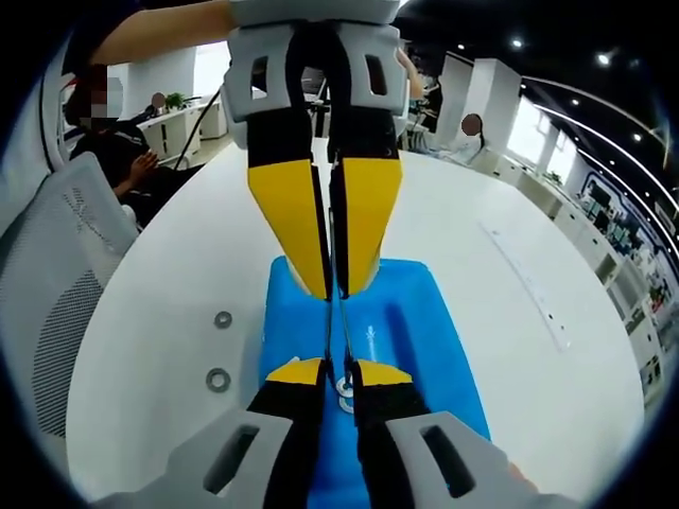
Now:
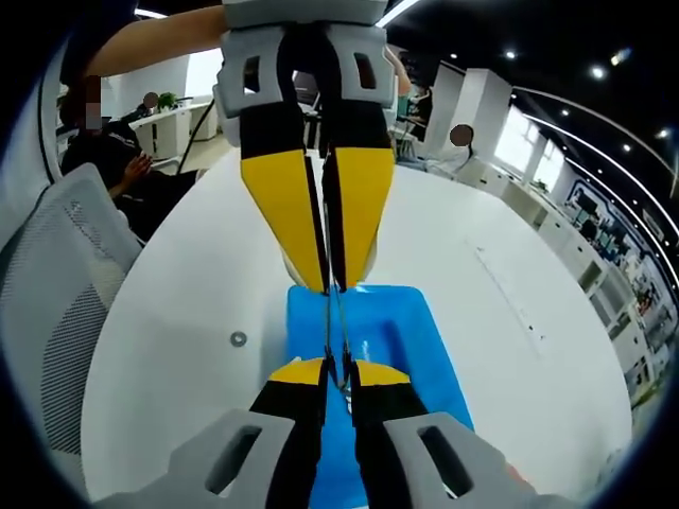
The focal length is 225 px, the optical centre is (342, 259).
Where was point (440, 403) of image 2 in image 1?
[450, 395]
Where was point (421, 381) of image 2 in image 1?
[428, 372]
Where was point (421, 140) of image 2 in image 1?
[433, 131]
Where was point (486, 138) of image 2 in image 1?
[497, 128]
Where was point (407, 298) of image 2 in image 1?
[416, 277]
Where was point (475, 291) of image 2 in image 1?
[491, 275]
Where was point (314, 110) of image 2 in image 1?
[320, 99]
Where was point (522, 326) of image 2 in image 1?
[541, 314]
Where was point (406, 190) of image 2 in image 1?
[418, 178]
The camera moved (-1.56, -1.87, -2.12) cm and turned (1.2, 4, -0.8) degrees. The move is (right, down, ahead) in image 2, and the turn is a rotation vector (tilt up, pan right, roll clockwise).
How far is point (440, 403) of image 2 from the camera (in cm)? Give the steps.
Same point in image 1: (450, 395)
Lens distortion: too large to triangulate
Depth by eye ~ 14.1 cm
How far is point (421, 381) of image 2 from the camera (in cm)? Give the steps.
Same point in image 1: (428, 372)
Lens distortion: too large to triangulate
Depth by eye ~ 17.0 cm
